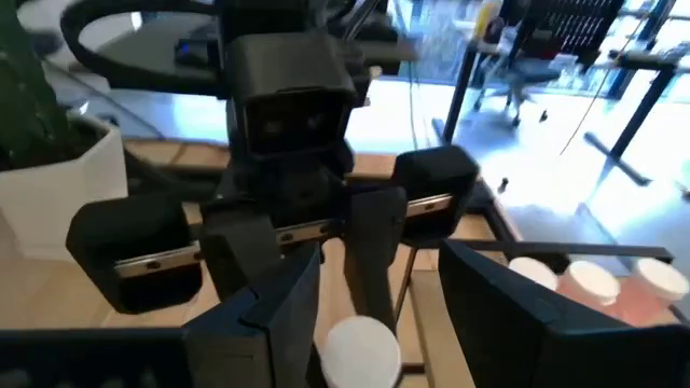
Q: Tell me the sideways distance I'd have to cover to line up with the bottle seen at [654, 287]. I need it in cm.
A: 16.5 centimeters to the right
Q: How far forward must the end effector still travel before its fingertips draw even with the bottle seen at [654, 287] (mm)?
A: 74 millimeters
